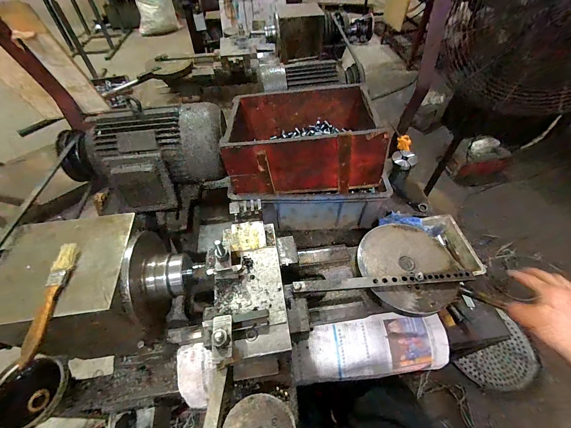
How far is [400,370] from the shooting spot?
0.54 meters

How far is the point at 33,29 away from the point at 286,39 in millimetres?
777

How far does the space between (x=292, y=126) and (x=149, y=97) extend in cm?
82.2

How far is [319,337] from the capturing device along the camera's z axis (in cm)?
54.7

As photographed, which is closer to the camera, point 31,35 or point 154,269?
point 154,269

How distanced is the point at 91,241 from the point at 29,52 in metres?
0.56

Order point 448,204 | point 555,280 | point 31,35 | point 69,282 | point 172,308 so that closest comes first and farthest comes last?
1. point 69,282
2. point 555,280
3. point 172,308
4. point 31,35
5. point 448,204

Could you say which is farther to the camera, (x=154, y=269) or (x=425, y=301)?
(x=425, y=301)

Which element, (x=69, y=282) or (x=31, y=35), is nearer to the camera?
(x=69, y=282)

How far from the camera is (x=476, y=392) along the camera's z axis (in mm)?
1126

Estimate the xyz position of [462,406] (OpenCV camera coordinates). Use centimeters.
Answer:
(70.6, 76.7, 106.8)

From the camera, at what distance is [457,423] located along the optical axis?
103.0 centimetres

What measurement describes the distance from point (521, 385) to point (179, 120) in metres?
1.64

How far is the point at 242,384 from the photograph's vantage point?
1.324 feet

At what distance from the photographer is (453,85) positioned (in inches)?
82.80

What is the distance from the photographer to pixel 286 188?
2.124 feet

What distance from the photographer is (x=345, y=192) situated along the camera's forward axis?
644 millimetres

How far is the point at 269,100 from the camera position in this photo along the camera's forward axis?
72.7 centimetres

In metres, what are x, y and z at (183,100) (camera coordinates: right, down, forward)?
(-0.456, -0.510, 1.204)

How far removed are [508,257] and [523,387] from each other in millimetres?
633

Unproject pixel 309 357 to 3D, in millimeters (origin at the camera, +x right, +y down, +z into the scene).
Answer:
(48, 284, 533)

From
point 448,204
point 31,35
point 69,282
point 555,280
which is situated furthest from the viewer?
point 448,204

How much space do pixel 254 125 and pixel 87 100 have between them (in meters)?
0.47
